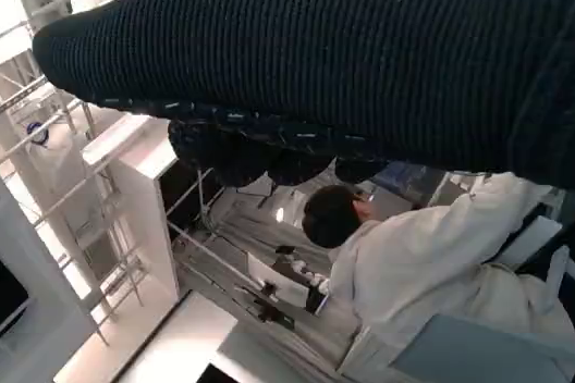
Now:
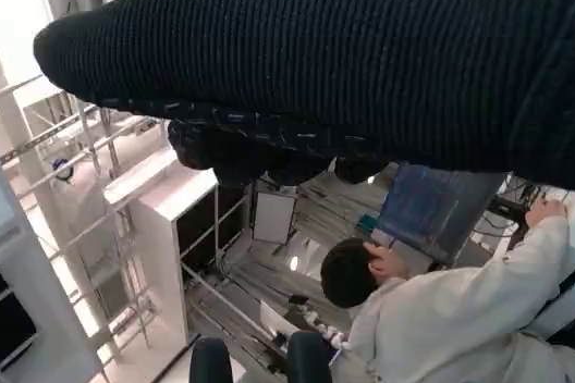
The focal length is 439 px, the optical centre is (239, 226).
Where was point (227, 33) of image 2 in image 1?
on the gripper
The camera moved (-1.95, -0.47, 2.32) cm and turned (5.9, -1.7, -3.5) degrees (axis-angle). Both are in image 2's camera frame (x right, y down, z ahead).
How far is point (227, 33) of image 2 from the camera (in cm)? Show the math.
In image 1: it moves with the camera, so can't triangulate
Estimated depth ≈ 6.7 cm
